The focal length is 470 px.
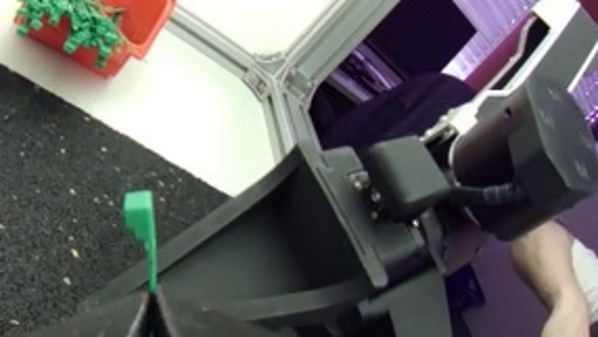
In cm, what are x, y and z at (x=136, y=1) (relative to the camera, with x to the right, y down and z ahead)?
(-20.9, -23.0, 58.6)

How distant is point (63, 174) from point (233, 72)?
0.50 metres

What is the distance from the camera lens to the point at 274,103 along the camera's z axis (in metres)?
0.78

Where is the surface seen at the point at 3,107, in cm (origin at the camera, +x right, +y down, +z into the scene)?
(-24.1, -5.3, 33.4)

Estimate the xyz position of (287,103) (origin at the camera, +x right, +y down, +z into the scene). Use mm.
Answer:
(-17, -107, 790)

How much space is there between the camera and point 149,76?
1.904 feet

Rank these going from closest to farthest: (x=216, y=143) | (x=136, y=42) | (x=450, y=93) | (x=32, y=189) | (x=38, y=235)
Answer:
(x=38, y=235) < (x=32, y=189) < (x=136, y=42) < (x=216, y=143) < (x=450, y=93)

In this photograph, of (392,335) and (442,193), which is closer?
(442,193)

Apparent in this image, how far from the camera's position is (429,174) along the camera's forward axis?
13.7cm

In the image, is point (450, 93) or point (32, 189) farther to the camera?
point (450, 93)

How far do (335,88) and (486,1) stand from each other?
6.094 feet

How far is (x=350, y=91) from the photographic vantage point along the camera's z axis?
1467 millimetres

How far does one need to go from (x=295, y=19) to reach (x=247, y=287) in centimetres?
72.2

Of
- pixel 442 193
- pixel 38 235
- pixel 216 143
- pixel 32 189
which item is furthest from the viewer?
pixel 216 143

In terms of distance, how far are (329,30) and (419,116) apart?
362mm

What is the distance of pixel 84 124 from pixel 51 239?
0.14 m

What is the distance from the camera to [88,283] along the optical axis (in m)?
0.30

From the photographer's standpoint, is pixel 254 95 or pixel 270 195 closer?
pixel 270 195

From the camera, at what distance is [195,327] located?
0.240 feet

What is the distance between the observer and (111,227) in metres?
0.35

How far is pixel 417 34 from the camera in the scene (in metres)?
2.07

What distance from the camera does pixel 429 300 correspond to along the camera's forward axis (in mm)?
189

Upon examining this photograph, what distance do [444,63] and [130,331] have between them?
229.0 cm
